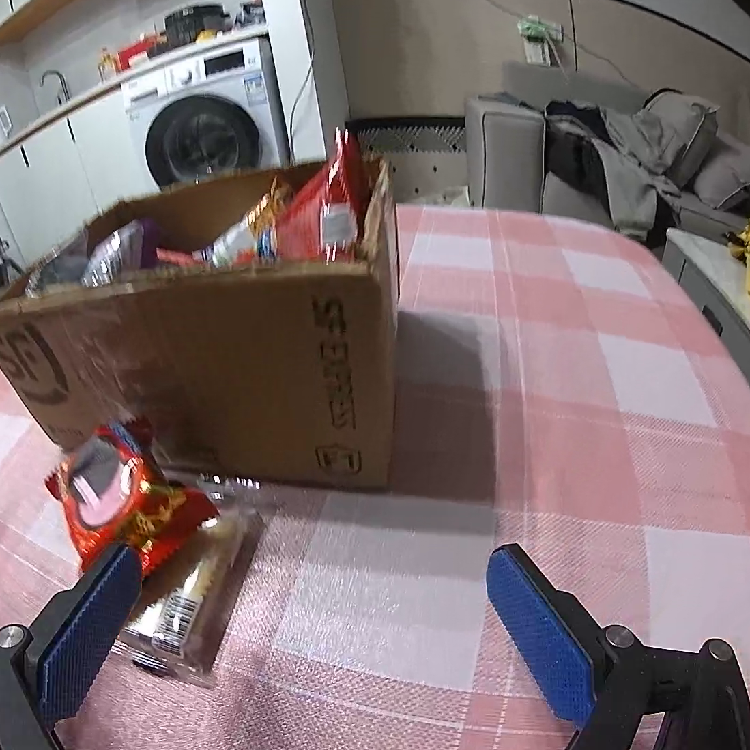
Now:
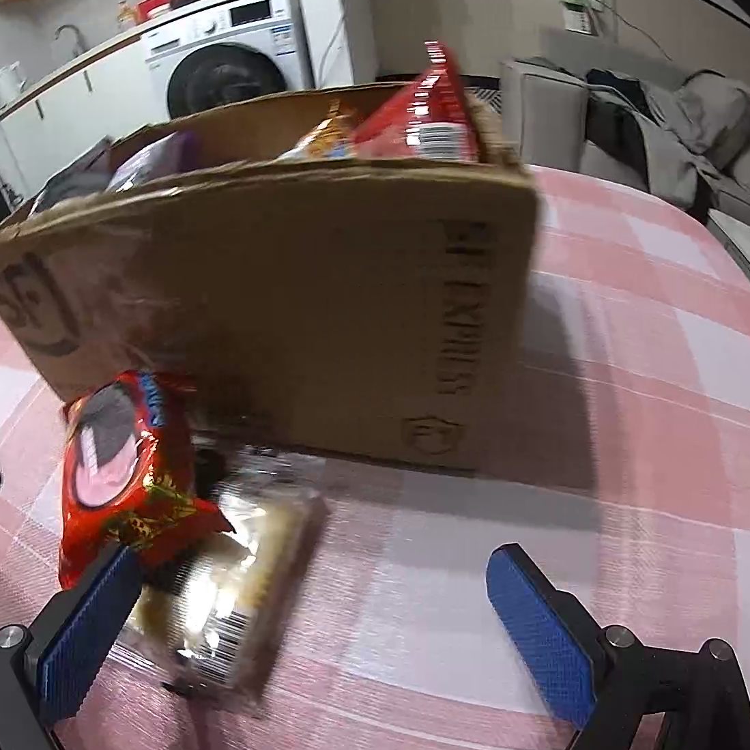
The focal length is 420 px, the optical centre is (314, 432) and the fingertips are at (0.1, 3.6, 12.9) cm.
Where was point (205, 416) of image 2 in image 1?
[168, 454]
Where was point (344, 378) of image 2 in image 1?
[267, 418]
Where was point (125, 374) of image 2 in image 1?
[103, 426]
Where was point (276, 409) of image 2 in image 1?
[219, 446]
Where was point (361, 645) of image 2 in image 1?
[288, 629]
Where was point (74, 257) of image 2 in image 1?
[62, 329]
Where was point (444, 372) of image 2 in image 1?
[335, 411]
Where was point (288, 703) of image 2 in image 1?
[233, 676]
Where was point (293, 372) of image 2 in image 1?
[230, 415]
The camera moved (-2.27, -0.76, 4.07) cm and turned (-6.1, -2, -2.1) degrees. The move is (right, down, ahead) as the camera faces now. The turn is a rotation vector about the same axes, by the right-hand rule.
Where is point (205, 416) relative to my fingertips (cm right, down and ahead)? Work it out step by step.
Same point in image 1: (168, 454)
Lens distortion: too large to triangulate
Depth ≈ 16.7 cm
Right of the camera = (x - centre x) · depth / focal length = (205 - 314) · 16.7 / 420 = -4.3 cm
Down from the camera = (y - centre y) · depth / focal length = (416 - 432) · 16.7 / 420 = -0.6 cm
From the fingertips = (right, down, depth) - fingertips = (-4.3, -0.6, 16.7) - (0.1, 3.6, 12.9) = (-4.4, -4.2, 3.8) cm
If I closed now, would that point be between the fingertips? no
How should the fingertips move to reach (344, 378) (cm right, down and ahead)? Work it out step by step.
Same point in image 1: (267, 418)
Lens distortion: small
Without the rotation = (267, 418) rotated by (6.1, 2, 2.1) degrees = (283, 372)
Disparity in x = 283 - 344 = -61 px
Pixels from centre = 283 - 314 = -31 px
Depth = (focal length · move right - pixels from centre · move ahead) / disparity = (420 · (-2.27) - (-31) · 4.07) / (-61) = (-953.4 - (-126.17)) / (-61) = -827.23 / (-61) = 13.6 cm
Right of the camera = (x - centre x) · depth / focal length = (344 - 314) · 13.6 / 420 = 1.0 cm
Down from the camera = (y - centre y) · depth / focal length = (378 - 432) · 13.6 / 420 = -1.7 cm
From the fingertips = (right, down, depth) - fingertips = (1.0, -1.7, 13.6) - (0.1, 3.6, 12.9) = (0.9, -5.3, 0.7) cm
If I closed now, would that point be between the fingertips? no
